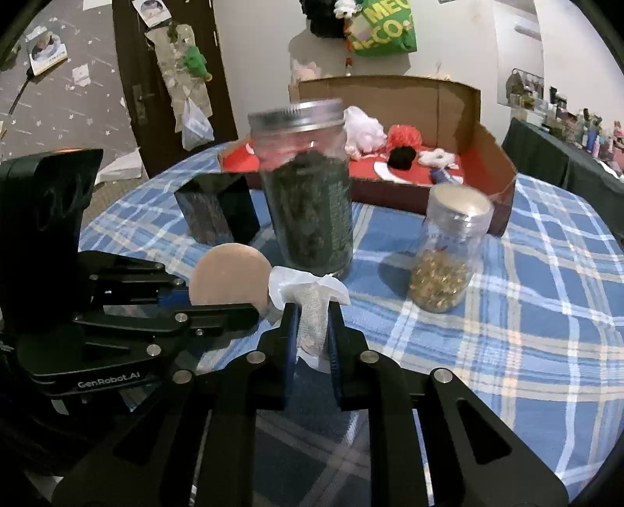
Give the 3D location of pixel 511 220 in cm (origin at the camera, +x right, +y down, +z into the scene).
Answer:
(23.4, -3.2, 20.6)

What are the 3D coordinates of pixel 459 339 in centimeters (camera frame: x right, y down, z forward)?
(9.7, 5.9, 12.7)

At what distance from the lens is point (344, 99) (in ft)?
1.332

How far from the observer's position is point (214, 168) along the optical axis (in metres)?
0.451

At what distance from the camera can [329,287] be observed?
12.3 cm

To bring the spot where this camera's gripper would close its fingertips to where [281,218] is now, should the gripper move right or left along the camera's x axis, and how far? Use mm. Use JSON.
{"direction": "left", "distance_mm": 19}

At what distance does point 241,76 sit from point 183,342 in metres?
1.824

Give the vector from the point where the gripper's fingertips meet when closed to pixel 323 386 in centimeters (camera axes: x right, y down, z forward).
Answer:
(0.6, 4.2, -0.8)

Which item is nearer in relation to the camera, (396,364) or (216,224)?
(396,364)

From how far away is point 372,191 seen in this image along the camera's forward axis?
0.226 m

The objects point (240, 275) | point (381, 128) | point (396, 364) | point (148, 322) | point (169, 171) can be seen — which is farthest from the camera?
point (169, 171)

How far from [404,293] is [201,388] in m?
0.145

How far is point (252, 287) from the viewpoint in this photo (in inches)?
5.65

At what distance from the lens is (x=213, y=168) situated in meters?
0.452

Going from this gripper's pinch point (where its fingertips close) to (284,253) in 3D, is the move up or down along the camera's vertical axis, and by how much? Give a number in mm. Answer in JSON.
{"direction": "up", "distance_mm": 33}

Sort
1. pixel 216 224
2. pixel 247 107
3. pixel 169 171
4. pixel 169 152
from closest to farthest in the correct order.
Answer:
pixel 216 224 < pixel 169 171 < pixel 169 152 < pixel 247 107

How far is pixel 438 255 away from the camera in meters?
0.126

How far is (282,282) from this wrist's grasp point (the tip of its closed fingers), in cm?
2.5

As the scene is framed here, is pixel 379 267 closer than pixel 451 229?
No

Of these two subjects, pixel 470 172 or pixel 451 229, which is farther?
pixel 470 172

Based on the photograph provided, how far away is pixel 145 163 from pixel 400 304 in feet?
4.717

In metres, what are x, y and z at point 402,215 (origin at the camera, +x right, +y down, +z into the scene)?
(0.090, -0.033, 0.223)

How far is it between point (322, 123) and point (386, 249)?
12.6 centimetres

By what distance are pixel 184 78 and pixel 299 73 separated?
2.363 ft

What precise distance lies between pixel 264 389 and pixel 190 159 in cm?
66.2

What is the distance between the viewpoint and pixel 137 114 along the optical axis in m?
0.917

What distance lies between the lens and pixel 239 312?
134 millimetres
